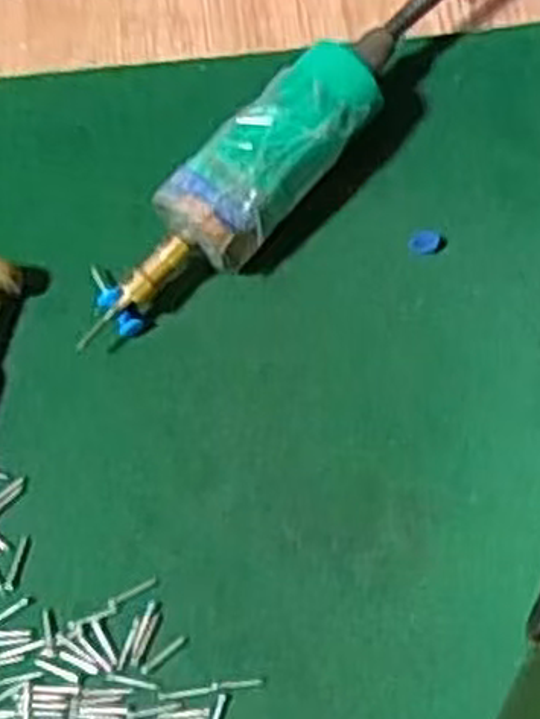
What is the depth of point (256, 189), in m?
0.275
